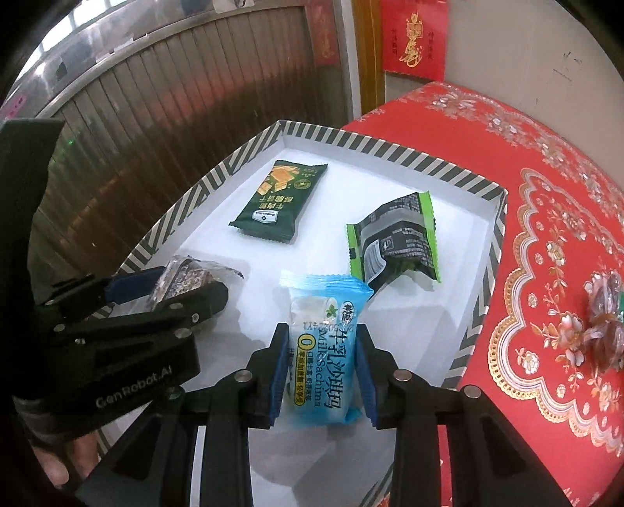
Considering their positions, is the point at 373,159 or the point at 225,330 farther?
the point at 373,159

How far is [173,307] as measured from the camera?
0.328 feet

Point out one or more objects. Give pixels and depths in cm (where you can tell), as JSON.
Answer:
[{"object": "light blue milk sachima pack", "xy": [323, 351], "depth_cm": 10.5}, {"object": "red floral tablecloth", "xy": [546, 273]}]

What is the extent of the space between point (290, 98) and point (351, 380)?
0.515 meters

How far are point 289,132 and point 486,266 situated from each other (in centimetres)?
21.6

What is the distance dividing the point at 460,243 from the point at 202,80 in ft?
1.348

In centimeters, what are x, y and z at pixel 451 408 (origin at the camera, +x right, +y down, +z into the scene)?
(4.5, 4.7, 6.2)

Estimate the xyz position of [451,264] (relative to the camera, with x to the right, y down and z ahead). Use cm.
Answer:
(9.2, -0.3, 14.8)

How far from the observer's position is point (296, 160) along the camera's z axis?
225 millimetres

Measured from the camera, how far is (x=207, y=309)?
0.125 metres

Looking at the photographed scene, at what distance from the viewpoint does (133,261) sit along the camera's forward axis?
15.2 centimetres

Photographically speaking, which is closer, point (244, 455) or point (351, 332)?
point (244, 455)

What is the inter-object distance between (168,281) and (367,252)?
0.132 meters

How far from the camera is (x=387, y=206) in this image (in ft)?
0.457

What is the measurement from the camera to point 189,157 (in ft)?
1.074

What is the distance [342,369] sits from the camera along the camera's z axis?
0.332 ft

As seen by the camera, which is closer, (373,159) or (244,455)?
(244,455)

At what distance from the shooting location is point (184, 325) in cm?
10.1
